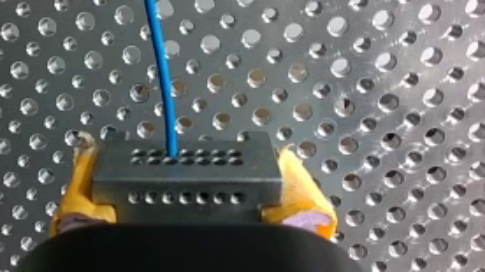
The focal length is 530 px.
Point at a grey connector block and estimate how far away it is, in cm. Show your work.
Position in the image: (209, 185)
Edge pixels: (93, 179), (279, 177)
Apparent span = √((279 - 93)² + (179 - 177)²) = 186 px
Actual span ≈ 4.0 cm
Depth = focal length · actual span / apparent span = 530 · 4.0 / 186 = 11.4 cm
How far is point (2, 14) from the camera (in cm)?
26.7
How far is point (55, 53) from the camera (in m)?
0.270
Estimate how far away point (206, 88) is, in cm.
26.5
